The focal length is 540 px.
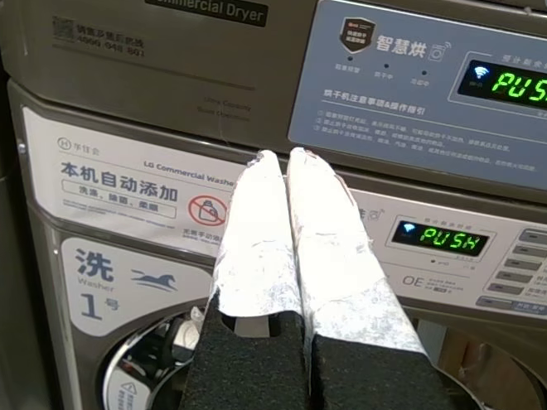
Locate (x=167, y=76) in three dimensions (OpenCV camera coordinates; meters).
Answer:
(-0.072, -0.086, 0.358)

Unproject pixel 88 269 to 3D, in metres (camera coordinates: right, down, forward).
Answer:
(-0.177, 0.061, 0.507)

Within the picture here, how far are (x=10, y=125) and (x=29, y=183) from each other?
0.203 feet

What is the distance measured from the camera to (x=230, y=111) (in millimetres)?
369

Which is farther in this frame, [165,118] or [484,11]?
[165,118]

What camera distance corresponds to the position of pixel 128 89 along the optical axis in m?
0.370

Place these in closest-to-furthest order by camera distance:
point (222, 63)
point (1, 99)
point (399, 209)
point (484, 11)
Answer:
point (484, 11) → point (222, 63) → point (399, 209) → point (1, 99)

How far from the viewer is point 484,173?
384 mm

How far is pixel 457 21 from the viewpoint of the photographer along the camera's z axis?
31.5 cm

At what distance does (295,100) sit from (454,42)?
0.103m

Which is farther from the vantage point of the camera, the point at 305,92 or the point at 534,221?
the point at 534,221

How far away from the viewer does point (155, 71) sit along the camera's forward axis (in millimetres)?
357

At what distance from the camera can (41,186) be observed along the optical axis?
45.5 cm

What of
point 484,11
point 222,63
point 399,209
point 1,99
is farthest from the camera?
point 1,99

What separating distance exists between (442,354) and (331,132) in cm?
29.8

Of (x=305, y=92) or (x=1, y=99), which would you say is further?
(x=1, y=99)

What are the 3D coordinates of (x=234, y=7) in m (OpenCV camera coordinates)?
(-0.024, -0.119, 0.320)

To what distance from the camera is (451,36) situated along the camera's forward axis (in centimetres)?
32.0

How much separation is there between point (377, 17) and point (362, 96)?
2.06 inches

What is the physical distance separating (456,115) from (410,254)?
133 mm

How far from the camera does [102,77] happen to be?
1.205ft

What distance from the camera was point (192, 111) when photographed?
373 mm

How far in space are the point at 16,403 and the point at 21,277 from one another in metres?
0.274
